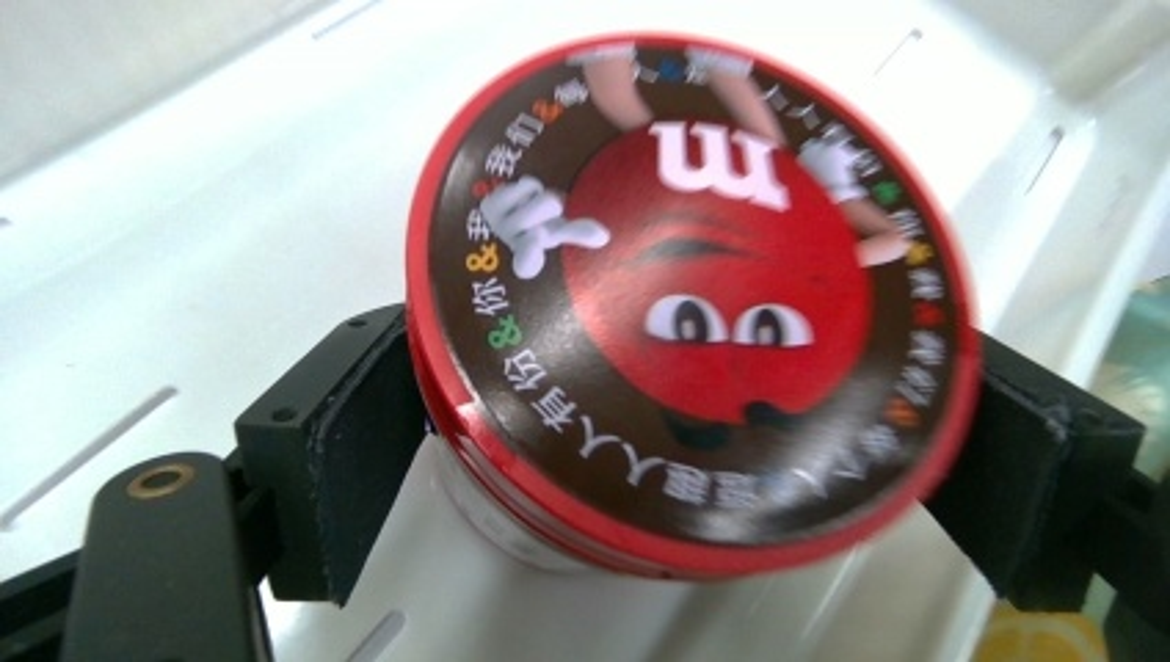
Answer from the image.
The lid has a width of 5.7 cm.
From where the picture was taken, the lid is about 6.0 cm away.
